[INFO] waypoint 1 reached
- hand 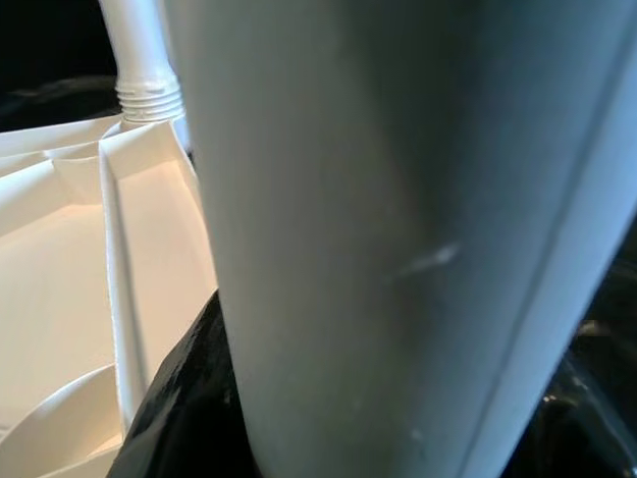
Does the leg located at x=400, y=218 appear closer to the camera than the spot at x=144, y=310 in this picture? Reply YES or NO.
YES
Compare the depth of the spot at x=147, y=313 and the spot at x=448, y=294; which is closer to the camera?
spot at x=448, y=294
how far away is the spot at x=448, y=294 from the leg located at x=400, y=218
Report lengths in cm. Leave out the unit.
1.1
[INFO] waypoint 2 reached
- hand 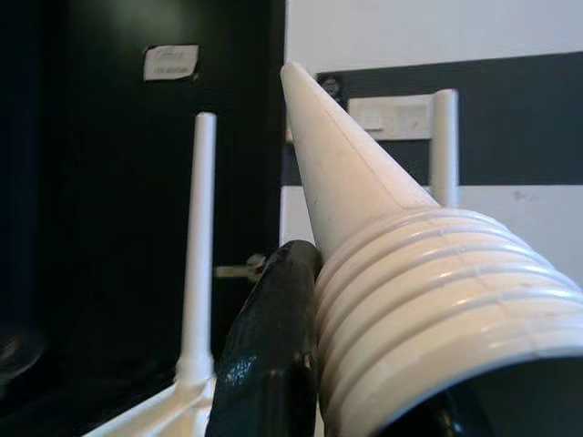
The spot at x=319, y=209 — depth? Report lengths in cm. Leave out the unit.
9.1
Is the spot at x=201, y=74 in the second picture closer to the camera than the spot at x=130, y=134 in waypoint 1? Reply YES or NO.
NO
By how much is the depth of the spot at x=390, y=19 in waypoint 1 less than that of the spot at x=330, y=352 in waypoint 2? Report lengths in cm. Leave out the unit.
2.7
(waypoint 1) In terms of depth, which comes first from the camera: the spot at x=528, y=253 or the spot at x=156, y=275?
spot at x=528, y=253
